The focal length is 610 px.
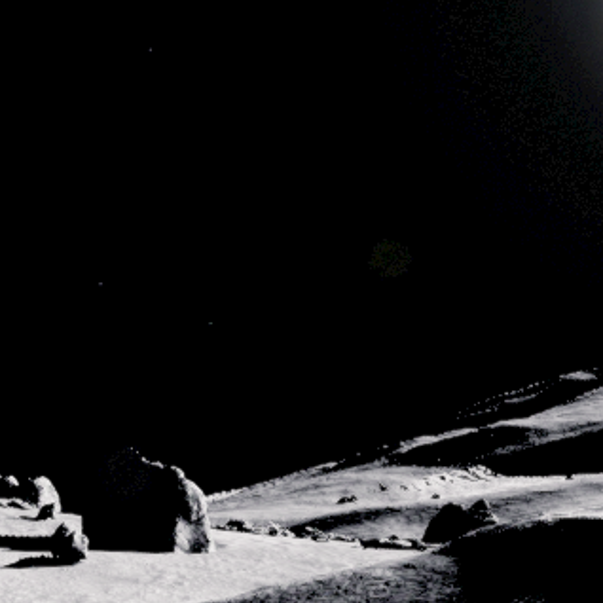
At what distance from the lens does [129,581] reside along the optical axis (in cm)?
1049

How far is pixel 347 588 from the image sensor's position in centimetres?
456

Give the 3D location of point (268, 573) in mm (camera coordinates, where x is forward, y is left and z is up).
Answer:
(12262, 735, -5797)

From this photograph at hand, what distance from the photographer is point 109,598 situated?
905 cm

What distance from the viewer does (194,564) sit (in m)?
13.0

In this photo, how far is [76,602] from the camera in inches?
342

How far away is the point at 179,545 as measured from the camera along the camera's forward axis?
1474cm

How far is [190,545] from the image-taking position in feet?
49.5

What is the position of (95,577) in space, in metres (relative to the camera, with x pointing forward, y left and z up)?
(10.66, 3.84, -5.17)

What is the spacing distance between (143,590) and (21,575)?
237 centimetres

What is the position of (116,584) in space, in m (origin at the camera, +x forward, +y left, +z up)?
(10.09, 3.27, -5.03)

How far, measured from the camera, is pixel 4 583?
9.55 metres

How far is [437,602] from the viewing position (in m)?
3.99
